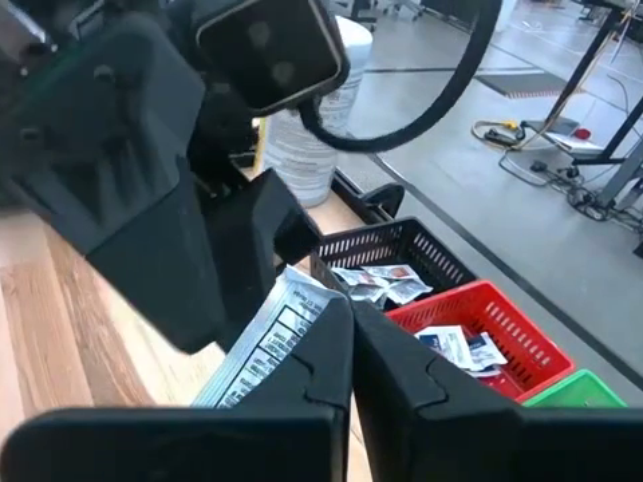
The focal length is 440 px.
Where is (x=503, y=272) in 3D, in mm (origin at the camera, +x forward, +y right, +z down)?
(2065, 850, 147)

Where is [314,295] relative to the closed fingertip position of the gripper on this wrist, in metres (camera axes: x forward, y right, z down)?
(0.008, -0.010, -0.004)

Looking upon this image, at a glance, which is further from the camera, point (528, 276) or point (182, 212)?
point (528, 276)

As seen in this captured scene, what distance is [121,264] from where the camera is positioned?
104 millimetres

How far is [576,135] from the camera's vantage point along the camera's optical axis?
10.745 ft

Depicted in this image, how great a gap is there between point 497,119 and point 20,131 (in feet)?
12.954

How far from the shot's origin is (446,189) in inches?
100.27

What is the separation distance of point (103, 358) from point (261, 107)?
0.276 m

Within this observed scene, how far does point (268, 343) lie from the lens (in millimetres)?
115

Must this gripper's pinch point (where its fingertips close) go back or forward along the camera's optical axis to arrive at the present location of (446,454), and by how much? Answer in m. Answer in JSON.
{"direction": "back", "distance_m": 0.059}

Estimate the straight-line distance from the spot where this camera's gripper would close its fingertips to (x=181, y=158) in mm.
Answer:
62

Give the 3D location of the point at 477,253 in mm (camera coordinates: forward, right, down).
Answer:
(2127, 752, 61)

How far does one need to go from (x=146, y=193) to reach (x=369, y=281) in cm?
37.8

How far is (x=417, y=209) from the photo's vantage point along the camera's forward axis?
7.608ft

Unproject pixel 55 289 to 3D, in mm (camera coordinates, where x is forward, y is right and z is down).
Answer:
(392, -244, 45)

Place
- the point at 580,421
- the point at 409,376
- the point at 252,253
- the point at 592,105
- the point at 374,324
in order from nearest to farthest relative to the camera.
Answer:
the point at 580,421, the point at 409,376, the point at 374,324, the point at 252,253, the point at 592,105

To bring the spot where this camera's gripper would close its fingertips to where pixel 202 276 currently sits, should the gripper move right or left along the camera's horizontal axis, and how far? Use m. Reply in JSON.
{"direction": "left", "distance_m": 0.035}

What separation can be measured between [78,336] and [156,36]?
1.066 ft

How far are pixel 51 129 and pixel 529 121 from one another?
389.7cm

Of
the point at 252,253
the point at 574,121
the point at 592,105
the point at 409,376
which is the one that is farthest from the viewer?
the point at 592,105

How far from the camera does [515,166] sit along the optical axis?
118.70 inches

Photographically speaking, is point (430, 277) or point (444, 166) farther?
point (444, 166)

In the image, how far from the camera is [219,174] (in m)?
0.174

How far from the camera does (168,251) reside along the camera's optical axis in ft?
0.338

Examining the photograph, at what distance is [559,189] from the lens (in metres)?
2.899

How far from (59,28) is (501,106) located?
13.890 feet

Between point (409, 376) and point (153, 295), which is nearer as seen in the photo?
point (409, 376)
